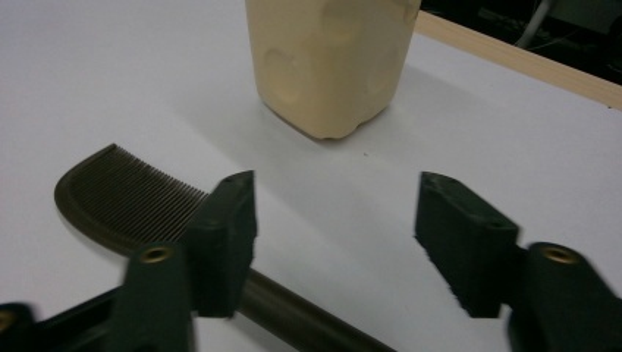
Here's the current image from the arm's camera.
Along the camera's viewing axis, the comb near 125,194 is 17.7 cm out.
Looking through the camera, the handle near 294,314 is about 12.9 cm away.
Measured from the camera, pixel 319,299 is 14.9 cm away.
The distance between the lens and pixel 126,24 is 31.4 cm.
Measured in 3D, the distance from pixel 338,65 to pixel 225,242 is 12.3 cm.
